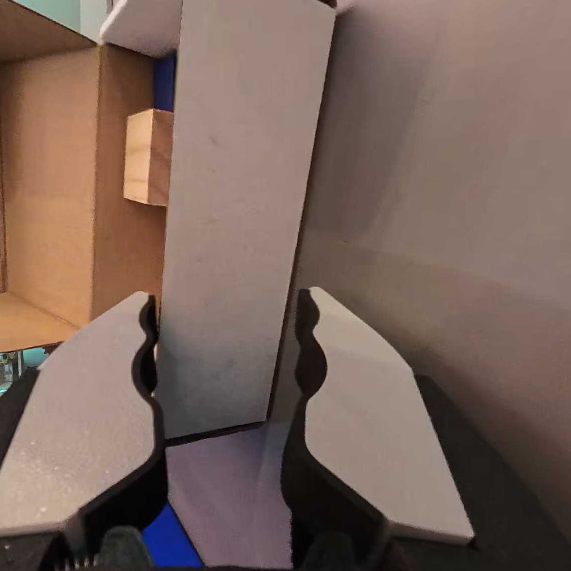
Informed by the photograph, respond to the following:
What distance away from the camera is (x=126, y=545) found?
5.2 centimetres

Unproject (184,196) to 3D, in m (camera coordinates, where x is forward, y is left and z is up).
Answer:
(0.120, 0.031, 0.026)

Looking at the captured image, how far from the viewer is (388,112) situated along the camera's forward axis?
0.124 metres

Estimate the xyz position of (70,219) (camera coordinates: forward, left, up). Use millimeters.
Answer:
(210, 119, 35)

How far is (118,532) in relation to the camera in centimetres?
5.4

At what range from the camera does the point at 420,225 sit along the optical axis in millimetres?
115

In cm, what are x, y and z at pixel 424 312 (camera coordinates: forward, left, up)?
(11.3, -3.6, -0.8)

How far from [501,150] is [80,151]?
0.612 ft

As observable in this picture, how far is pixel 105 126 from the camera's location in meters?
0.194

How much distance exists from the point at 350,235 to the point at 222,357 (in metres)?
0.061

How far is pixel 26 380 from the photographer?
79 millimetres

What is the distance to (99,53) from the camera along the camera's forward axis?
0.610 ft

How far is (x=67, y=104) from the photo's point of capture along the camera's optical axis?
0.200 metres

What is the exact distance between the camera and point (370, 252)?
12.8cm
